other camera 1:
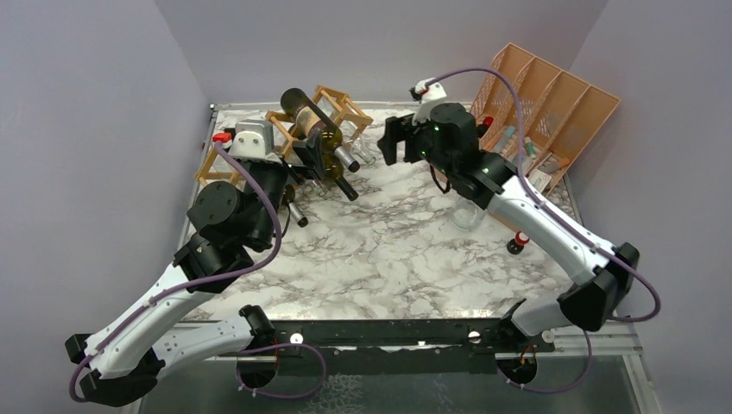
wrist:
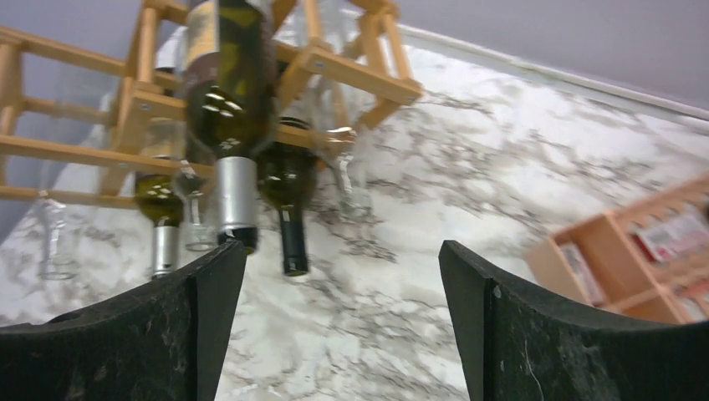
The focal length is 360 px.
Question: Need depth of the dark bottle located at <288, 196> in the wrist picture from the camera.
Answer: 40.7 centimeters

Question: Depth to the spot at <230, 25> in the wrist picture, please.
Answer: 28.6 centimeters

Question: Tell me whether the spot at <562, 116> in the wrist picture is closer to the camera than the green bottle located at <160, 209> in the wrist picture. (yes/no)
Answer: no

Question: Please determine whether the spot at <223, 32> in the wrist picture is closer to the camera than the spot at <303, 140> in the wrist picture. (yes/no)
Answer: yes

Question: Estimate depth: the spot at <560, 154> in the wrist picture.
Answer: 47.9 centimeters

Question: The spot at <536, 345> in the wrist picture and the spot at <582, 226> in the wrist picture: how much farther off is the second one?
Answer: 29.4 centimeters

